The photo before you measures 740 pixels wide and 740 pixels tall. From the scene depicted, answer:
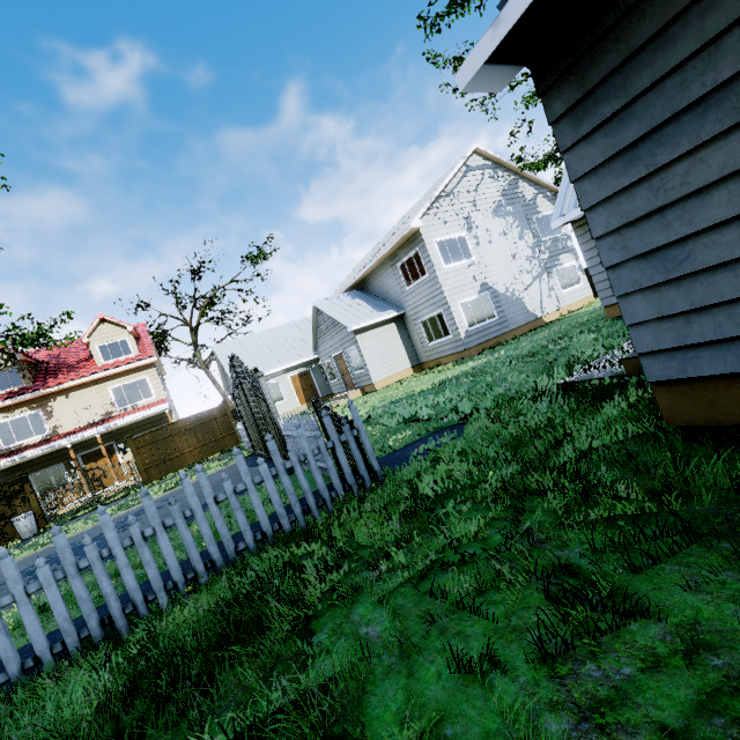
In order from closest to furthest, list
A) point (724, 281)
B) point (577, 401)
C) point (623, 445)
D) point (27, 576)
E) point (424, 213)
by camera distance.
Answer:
point (724, 281)
point (623, 445)
point (577, 401)
point (27, 576)
point (424, 213)

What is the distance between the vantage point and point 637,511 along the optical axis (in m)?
2.32

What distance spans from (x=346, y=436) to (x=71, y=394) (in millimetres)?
21604

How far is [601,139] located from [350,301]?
18.4 m

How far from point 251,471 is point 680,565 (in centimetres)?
1056

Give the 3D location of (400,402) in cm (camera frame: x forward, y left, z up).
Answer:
(1044, -86, -93)

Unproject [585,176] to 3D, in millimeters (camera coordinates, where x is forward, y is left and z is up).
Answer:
(2926, -1705, 1531)

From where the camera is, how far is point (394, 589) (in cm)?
247

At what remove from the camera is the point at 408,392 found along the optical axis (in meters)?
12.6

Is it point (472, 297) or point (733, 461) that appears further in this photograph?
point (472, 297)

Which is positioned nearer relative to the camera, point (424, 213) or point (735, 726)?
point (735, 726)

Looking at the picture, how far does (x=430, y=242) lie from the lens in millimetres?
16516

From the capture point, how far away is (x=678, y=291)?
2670 mm

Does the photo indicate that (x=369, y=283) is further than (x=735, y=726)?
Yes

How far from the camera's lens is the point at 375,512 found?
4000mm

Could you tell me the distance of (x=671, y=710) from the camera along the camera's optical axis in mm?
1229

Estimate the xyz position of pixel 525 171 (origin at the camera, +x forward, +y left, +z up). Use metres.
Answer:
(19.56, -8.22, 10.48)

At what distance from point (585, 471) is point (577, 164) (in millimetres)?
2430

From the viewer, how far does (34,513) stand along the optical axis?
50.5 ft

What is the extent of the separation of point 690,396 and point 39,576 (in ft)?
18.6

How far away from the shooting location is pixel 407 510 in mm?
3438

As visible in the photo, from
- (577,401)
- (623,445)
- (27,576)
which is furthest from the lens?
(27,576)

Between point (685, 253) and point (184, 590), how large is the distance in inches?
204
